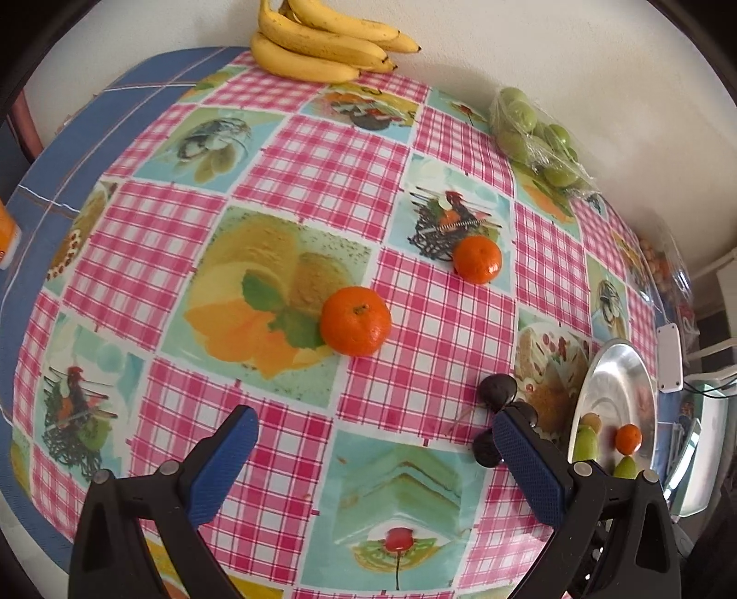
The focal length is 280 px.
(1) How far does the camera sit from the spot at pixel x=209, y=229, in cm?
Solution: It's about 17 cm away.
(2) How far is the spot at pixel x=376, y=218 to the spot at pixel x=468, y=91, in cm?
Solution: approx 32 cm
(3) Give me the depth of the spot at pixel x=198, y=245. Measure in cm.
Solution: Looks like 16 cm.
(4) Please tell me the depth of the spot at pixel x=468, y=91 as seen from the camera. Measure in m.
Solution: I'd estimate 0.30 m.
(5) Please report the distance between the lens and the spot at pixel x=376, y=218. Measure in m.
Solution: About 0.20 m.
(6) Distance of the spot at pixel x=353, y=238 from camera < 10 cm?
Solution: No
